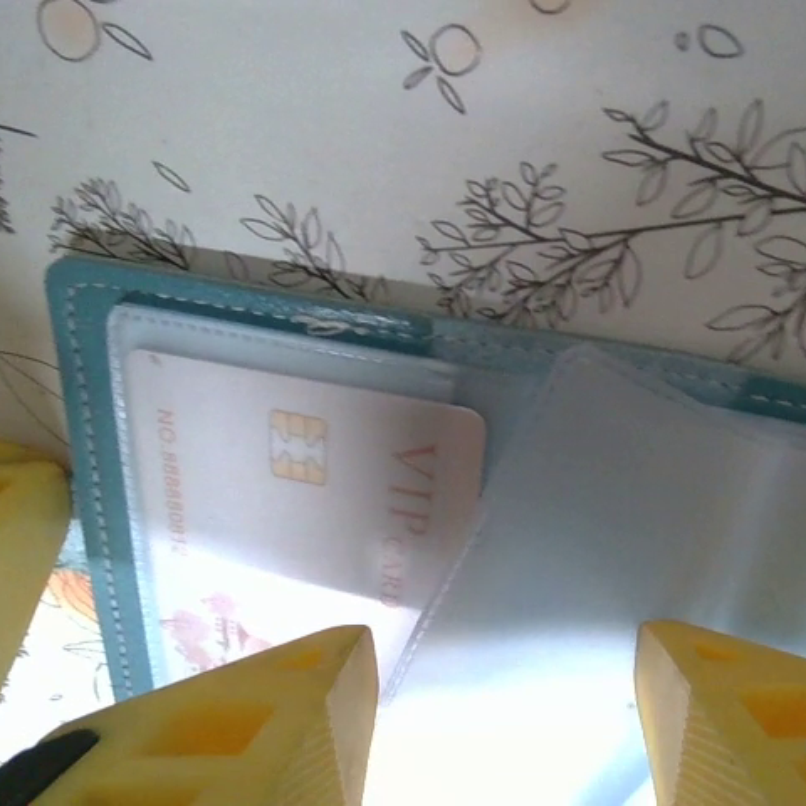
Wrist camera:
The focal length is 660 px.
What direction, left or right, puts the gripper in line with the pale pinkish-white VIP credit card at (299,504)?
Left.
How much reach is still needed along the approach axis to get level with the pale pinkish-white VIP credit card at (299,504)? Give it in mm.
20 mm.
